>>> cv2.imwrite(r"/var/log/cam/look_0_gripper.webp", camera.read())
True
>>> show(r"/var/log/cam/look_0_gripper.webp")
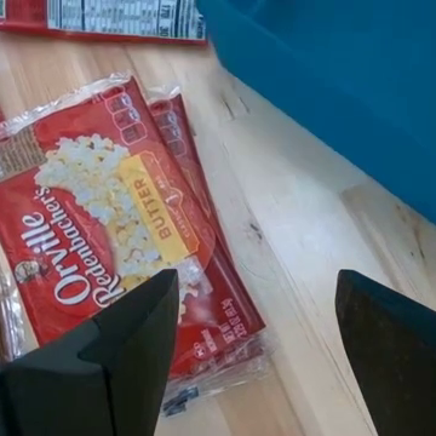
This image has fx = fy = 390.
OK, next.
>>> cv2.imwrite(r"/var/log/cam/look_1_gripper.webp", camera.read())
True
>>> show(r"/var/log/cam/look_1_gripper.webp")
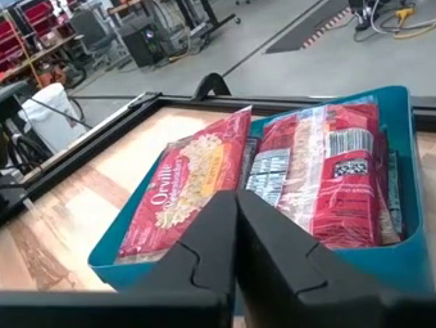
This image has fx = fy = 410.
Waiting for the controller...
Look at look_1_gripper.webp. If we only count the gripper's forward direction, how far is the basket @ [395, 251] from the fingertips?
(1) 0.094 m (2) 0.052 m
1
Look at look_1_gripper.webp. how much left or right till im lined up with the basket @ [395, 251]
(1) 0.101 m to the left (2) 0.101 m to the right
2
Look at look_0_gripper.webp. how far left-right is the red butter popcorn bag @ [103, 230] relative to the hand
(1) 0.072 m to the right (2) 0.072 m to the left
2
